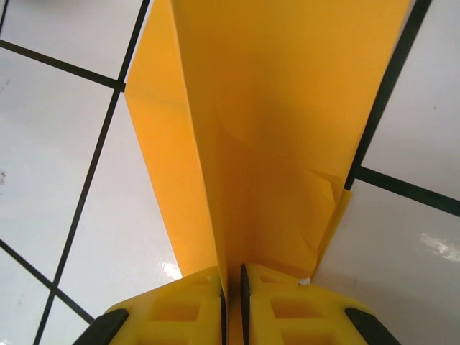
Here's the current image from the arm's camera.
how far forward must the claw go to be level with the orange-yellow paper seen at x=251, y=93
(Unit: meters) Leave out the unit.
0.031
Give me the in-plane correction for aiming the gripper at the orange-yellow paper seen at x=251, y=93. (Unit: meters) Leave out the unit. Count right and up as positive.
[0.005, 0.054]
